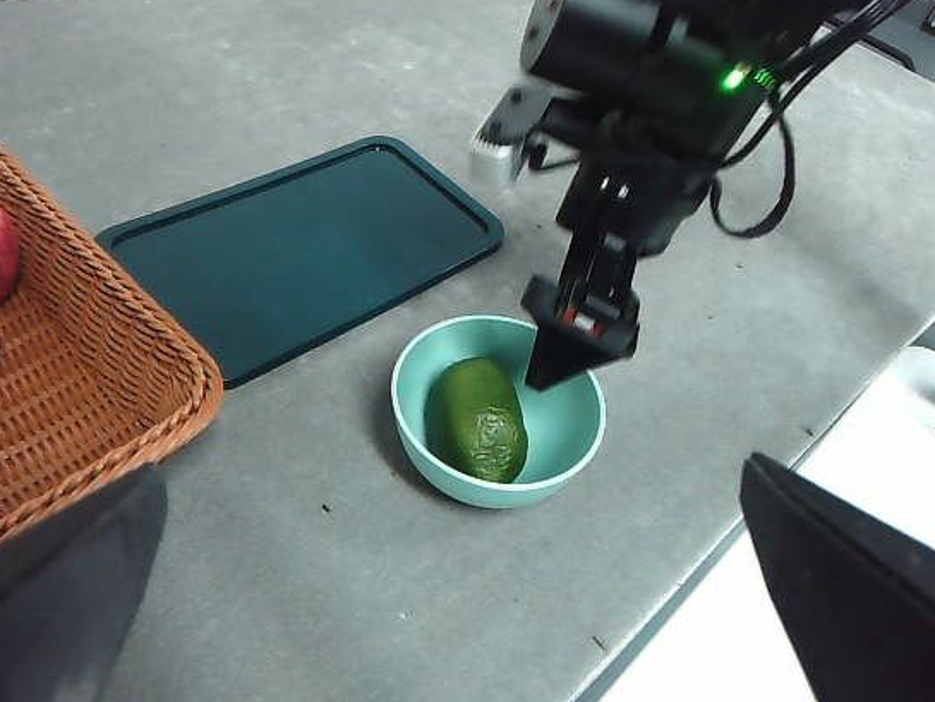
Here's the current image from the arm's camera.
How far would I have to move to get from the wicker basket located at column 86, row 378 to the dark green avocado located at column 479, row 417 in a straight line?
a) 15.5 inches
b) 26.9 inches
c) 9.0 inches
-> c
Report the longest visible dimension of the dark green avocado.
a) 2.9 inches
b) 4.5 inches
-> a
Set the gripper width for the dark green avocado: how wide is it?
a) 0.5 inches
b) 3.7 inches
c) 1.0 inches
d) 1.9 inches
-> d
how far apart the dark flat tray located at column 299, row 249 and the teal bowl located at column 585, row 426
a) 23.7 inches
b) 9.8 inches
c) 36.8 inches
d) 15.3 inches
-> b
